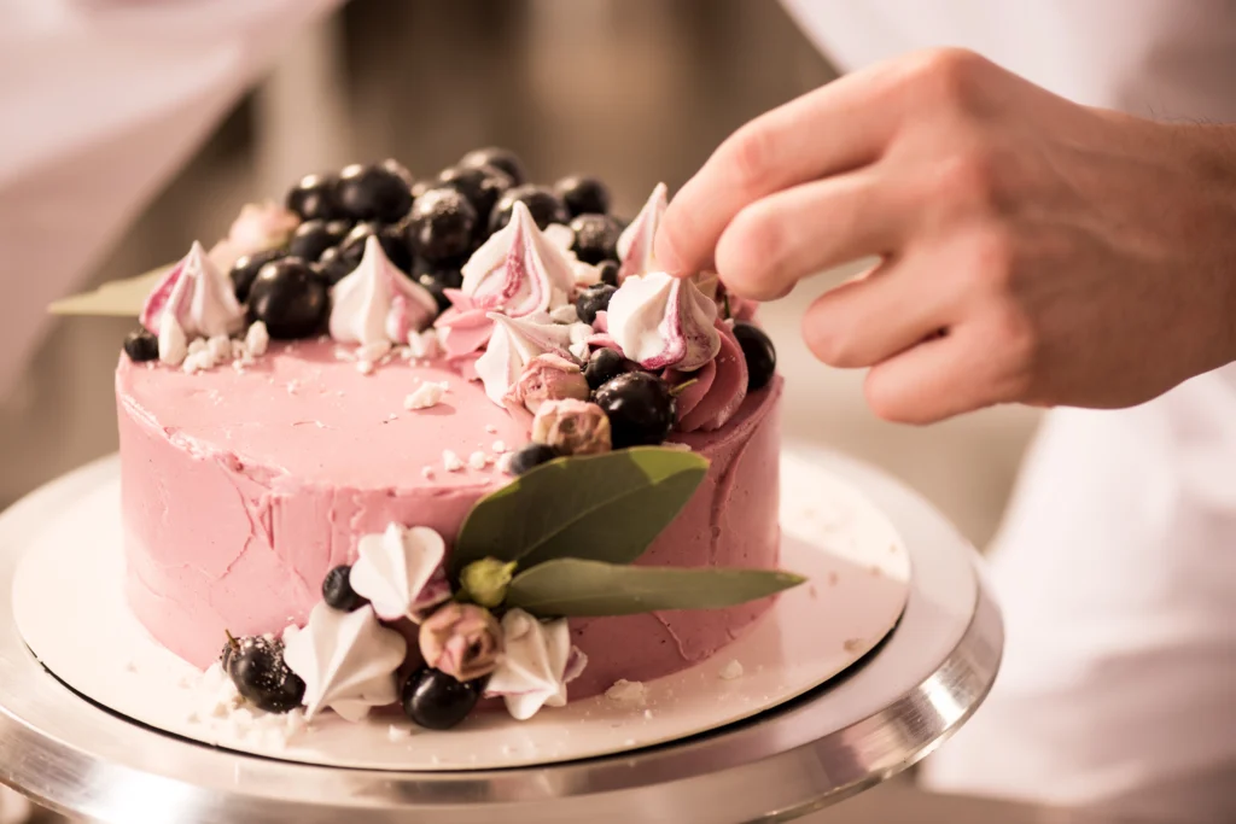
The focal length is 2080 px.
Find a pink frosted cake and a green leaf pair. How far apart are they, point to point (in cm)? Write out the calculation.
Pink frosted cake: pixel (443, 451), depth ≈ 47.6 cm
Green leaf pair: pixel (600, 538), depth ≈ 45.6 cm
Gap in the image plane ≈ 4.1 cm
Depth gap = 47.6 - 45.6 = 2.0 cm
Total distance = sqrt(gap in the image plane^2 + depth gap^2) = sqrt(4.1^2 + 2.0^2) = 4.6 cm
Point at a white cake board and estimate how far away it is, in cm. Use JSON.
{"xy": [482, 741], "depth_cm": 45.3}
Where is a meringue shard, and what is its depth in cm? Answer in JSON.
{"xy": [345, 661], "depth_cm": 45.2}
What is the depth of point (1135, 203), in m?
0.436
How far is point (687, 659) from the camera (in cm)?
49.0
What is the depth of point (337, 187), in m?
0.588
